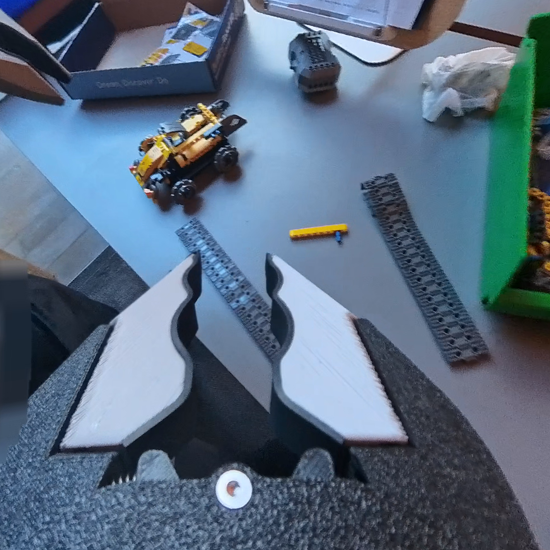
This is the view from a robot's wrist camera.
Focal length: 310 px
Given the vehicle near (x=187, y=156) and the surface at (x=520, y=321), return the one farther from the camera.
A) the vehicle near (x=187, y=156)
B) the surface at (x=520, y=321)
A
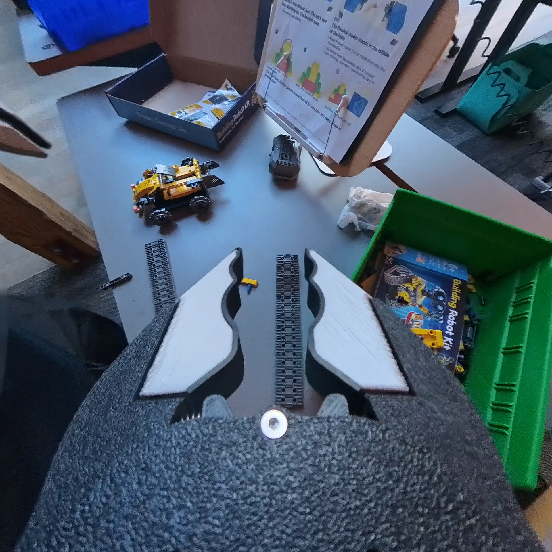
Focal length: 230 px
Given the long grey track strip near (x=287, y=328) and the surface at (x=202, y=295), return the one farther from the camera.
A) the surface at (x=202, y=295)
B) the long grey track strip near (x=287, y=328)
B
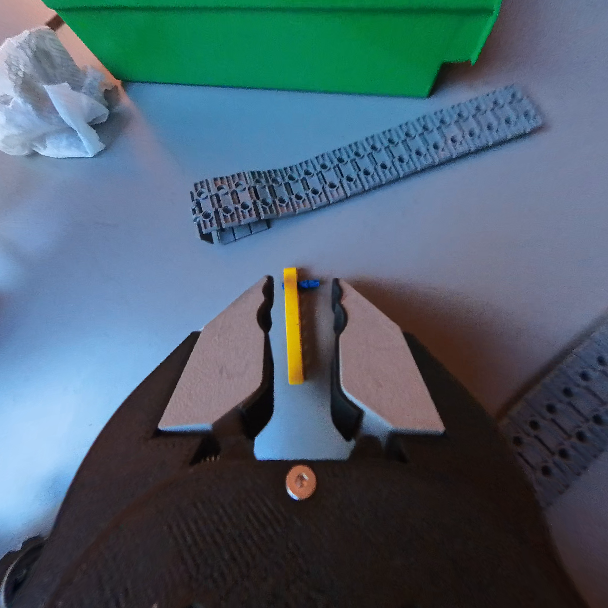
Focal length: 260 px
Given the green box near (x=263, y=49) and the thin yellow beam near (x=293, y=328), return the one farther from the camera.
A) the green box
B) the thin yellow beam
A
